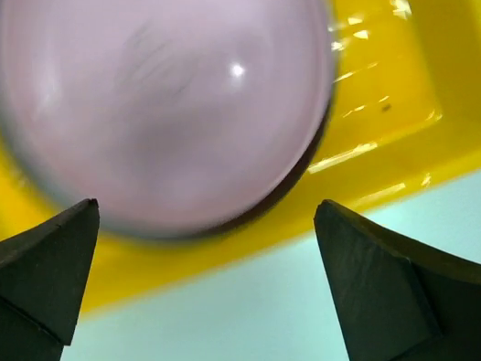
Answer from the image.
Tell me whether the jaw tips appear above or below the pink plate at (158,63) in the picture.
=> below
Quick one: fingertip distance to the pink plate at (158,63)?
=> 9.6 cm
